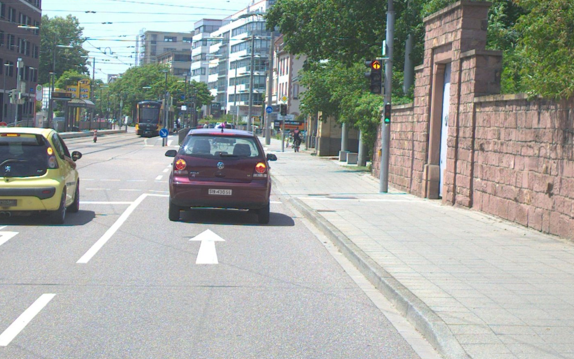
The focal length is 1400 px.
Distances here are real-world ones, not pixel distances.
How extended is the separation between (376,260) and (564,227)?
4963 mm

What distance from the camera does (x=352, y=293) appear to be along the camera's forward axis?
13004mm

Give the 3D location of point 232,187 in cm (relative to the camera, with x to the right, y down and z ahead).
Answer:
(-83, 12, 2145)

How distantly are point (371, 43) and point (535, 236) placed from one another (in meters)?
29.6

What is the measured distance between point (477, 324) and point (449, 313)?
0.57 metres

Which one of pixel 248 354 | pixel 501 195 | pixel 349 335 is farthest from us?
pixel 501 195

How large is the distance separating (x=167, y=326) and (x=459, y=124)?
1938cm

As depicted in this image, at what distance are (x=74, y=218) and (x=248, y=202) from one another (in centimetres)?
268

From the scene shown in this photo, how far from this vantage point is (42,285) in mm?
13205

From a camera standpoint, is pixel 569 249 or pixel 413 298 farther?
pixel 569 249

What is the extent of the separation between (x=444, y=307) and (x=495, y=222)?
1043 centimetres

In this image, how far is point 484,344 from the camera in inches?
379

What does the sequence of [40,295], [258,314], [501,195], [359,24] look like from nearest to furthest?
[258,314] < [40,295] < [501,195] < [359,24]

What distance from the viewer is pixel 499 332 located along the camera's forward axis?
10003 mm

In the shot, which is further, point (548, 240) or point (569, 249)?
point (548, 240)

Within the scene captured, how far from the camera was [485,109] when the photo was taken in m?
25.0

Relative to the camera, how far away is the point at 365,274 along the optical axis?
1482 centimetres

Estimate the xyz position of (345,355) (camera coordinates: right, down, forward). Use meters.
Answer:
(0.40, 1.17, 9.43)

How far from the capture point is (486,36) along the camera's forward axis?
26354 millimetres

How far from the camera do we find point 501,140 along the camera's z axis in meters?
23.6

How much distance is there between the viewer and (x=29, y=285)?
1315 cm

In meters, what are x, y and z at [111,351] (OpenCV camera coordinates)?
(-1.19, 1.16, 9.46)

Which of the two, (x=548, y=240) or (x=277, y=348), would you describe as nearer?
(x=277, y=348)
